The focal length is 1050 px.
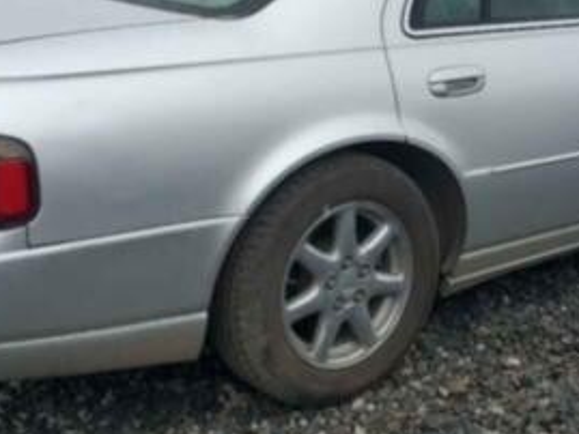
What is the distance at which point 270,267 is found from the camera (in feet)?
8.81

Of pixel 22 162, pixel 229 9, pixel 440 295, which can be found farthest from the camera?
pixel 440 295

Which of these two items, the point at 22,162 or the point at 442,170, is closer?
the point at 22,162

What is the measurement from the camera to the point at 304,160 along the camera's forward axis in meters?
2.66

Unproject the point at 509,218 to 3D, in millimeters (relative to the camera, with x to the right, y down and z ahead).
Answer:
(668, 4, 3173)

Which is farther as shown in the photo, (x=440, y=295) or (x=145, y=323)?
(x=440, y=295)

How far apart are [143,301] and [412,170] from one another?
88cm

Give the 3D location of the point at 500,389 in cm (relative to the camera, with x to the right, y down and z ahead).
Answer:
(61, 50, 308)

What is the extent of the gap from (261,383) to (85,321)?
0.54m

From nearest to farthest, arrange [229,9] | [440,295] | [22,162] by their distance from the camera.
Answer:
[22,162] → [229,9] → [440,295]

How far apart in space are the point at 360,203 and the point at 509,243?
0.66 meters

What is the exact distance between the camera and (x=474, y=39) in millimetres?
3006

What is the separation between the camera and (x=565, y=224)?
334 cm

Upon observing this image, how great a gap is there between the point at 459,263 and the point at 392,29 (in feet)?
2.52

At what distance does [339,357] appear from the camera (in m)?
2.97

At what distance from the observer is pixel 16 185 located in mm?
2340

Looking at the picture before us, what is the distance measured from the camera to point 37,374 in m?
2.57

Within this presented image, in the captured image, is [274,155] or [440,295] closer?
[274,155]

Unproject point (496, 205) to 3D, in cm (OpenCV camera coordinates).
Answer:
(62, -3, 311)

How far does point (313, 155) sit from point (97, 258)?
0.60m

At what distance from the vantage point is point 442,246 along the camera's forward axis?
124 inches

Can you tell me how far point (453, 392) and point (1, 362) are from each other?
1287 mm

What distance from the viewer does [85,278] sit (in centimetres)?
247
